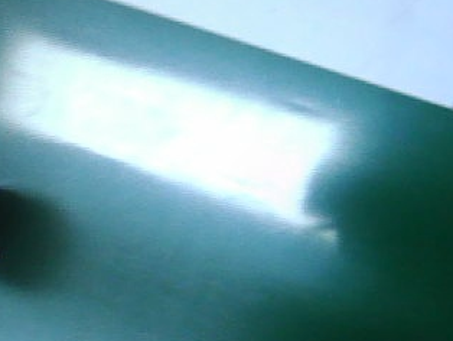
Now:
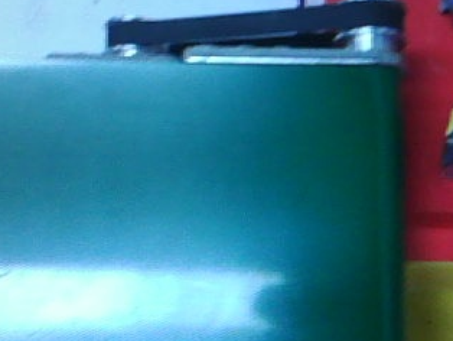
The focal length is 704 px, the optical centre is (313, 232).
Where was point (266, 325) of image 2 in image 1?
out of view
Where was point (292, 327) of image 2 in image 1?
out of view
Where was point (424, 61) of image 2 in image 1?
out of view
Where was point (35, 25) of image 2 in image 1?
[401, 24]
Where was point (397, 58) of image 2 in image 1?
out of view
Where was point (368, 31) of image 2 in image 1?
out of view
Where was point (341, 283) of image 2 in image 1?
out of view
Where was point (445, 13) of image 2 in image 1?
out of view
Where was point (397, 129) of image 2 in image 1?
out of view
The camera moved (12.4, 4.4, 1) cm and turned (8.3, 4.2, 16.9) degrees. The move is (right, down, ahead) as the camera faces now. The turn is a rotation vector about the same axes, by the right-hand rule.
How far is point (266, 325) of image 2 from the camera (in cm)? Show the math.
Same point in image 1: out of view, so can't triangulate
Estimated depth ~ 25.0 cm
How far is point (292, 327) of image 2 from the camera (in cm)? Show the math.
Same point in image 1: out of view, so can't triangulate
Estimated depth ~ 25.0 cm
